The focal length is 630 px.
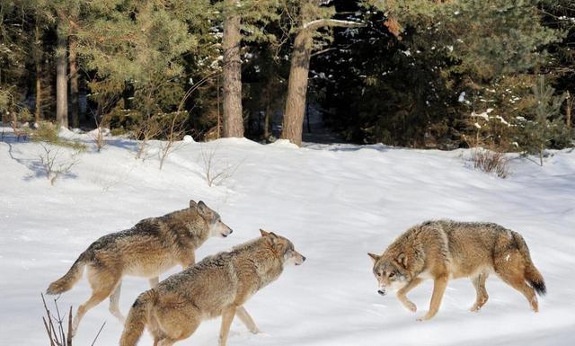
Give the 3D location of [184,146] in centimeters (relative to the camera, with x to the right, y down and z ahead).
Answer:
(-272, -69, 1666)

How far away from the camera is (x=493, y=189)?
50.6 ft

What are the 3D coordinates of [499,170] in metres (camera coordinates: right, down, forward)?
(5.72, -0.07, 17.00)

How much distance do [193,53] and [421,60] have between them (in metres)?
10.9

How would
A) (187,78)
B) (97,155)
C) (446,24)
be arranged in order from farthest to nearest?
(187,78) > (446,24) > (97,155)

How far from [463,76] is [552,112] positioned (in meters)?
12.1

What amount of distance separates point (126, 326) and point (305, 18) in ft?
51.6

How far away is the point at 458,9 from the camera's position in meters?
18.2

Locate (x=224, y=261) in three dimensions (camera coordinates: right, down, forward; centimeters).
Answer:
(-61, 84, 602)

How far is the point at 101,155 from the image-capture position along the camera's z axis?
516 inches

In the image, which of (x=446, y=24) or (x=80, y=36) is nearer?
(x=80, y=36)

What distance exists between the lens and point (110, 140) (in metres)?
16.7

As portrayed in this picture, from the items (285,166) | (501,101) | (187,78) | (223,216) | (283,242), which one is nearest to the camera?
(283,242)

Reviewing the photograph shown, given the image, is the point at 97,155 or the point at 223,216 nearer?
the point at 223,216

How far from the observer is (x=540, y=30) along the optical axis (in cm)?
1825

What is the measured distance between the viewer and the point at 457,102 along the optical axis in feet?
101

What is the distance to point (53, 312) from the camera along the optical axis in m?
6.20

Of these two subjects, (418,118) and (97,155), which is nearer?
(97,155)

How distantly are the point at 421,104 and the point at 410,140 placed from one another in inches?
71.3

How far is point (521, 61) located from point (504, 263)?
12692 mm

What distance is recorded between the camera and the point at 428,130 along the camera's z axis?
31.7 meters

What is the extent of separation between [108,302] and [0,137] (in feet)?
27.6

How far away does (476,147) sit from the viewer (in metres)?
19.2
